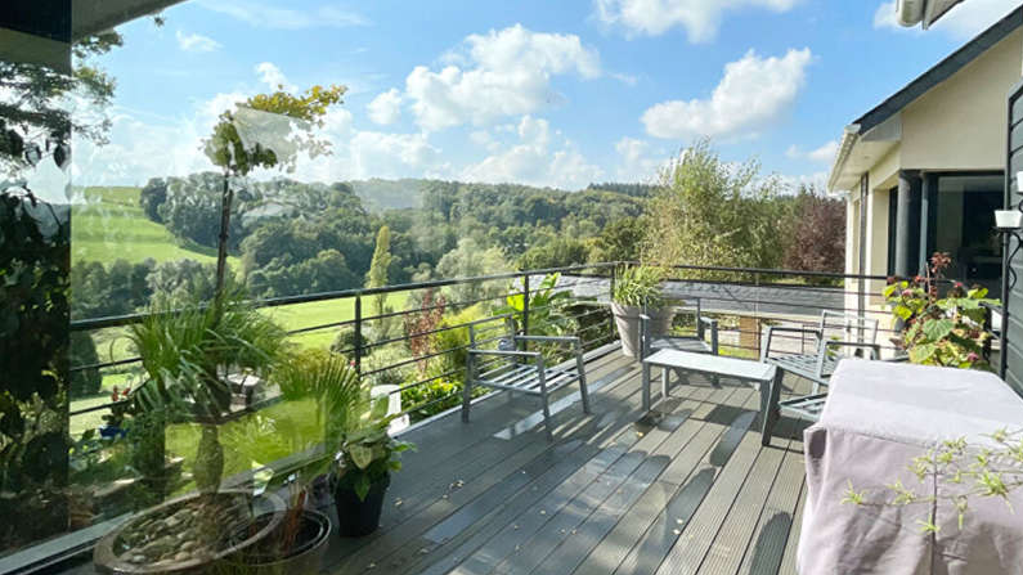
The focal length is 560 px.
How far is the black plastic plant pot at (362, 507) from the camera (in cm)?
210.0
